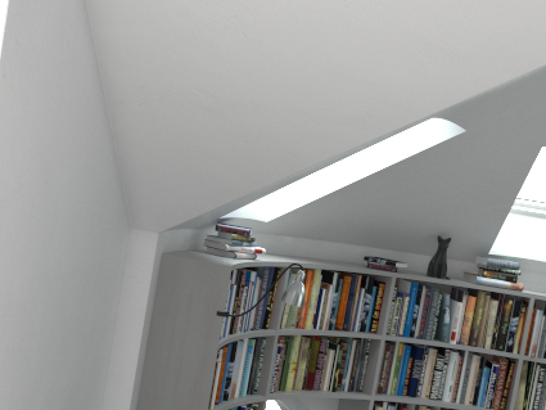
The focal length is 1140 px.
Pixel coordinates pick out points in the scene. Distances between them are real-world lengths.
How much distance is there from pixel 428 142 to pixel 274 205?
3.17ft

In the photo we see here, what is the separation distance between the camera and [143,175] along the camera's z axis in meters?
4.62

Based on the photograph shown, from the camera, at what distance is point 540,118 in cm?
609

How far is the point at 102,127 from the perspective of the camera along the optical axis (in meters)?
4.06

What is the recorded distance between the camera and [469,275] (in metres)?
7.36

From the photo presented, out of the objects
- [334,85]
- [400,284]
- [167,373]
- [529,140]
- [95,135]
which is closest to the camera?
[334,85]

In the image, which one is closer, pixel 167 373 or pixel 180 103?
pixel 180 103

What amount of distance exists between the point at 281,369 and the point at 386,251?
3.90ft

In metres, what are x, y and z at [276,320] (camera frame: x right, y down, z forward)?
(0.02, 0.65, 6.40)

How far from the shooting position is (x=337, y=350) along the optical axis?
6.92 m

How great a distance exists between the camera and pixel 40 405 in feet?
12.3

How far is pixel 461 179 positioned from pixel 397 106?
9.72 feet

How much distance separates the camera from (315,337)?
6.81 m

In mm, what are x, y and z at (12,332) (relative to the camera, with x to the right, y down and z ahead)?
(-738, 360, 3181)

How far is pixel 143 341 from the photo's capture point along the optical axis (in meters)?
5.35

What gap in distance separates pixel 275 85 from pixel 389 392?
3.84 m

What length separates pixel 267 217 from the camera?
6.54 metres

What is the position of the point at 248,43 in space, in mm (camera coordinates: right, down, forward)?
(-76, -496, 3513)

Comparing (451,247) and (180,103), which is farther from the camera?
(451,247)

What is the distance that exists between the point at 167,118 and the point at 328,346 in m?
3.20

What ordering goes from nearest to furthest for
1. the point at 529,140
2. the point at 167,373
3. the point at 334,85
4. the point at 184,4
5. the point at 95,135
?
the point at 184,4, the point at 334,85, the point at 95,135, the point at 167,373, the point at 529,140

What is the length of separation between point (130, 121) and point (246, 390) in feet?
8.38
